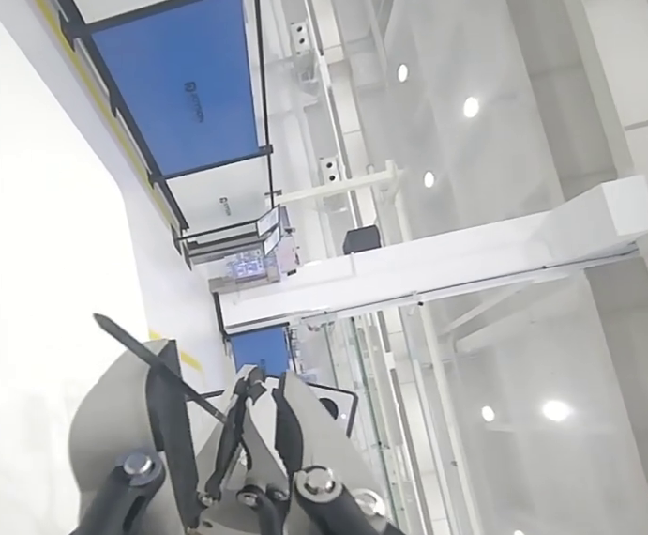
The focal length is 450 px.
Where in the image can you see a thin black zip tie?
(152, 361)

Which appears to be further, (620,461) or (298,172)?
(298,172)

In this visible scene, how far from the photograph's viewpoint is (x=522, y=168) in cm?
480.2

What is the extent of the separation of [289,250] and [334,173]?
1.843m

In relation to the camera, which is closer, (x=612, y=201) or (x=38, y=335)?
(x=38, y=335)

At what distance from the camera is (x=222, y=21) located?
8.070 feet

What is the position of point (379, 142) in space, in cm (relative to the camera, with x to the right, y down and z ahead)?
(68.7, -163.9, 673.4)

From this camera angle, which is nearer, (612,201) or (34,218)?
(34,218)

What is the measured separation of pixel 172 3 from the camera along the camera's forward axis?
2274 mm

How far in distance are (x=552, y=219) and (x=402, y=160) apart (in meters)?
2.489

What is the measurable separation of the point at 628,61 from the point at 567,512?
151.45 inches

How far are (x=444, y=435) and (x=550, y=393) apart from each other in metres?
1.632

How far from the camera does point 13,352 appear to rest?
0.288 metres

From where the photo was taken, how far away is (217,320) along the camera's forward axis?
4.900 m

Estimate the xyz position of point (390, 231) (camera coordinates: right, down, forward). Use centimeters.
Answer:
(88.2, -44.2, 652.2)

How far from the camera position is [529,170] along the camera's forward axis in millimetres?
4754

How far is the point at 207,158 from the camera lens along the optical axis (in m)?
3.401

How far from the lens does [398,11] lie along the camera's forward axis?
6106mm
